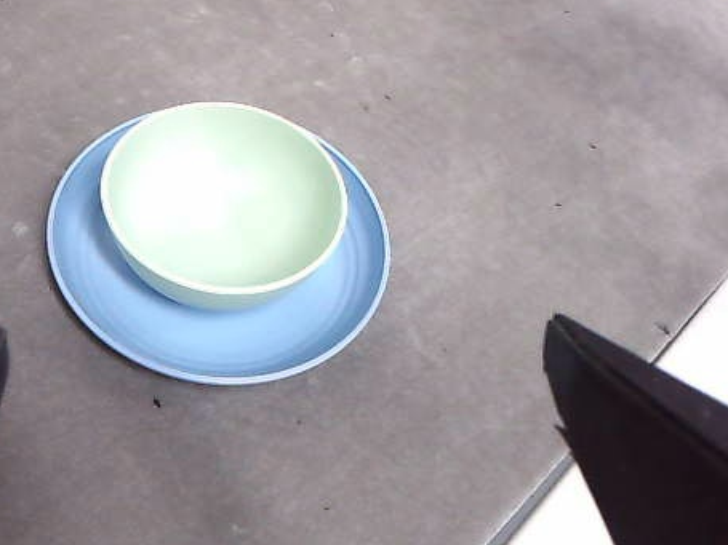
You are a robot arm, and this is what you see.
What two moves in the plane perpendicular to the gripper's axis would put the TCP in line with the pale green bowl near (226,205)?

Left by 3.5 cm, down by 11.5 cm.

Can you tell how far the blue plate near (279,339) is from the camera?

About 40.7 cm.

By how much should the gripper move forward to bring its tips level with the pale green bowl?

About 31.9 cm.

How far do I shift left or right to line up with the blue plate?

Left by 0.1 cm.

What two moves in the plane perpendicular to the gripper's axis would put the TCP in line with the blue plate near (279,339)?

Left by 0.1 cm, down by 16.3 cm.

